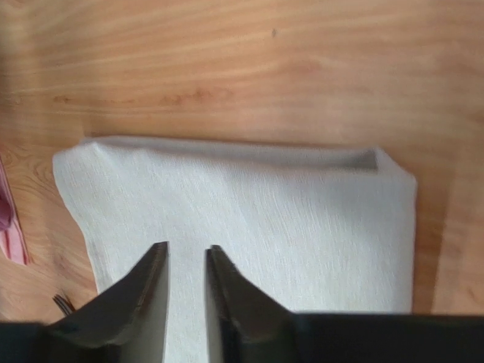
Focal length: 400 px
[request] If the gripper were to line up with the cloth at (304, 210), would it shift left or right? Format: JSON
[reply] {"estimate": "right"}
[request] Approach-axis distance from fingertips to the cloth at (304, 210), please. In inches, please. Format: JSON
[reply] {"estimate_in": 1.6}
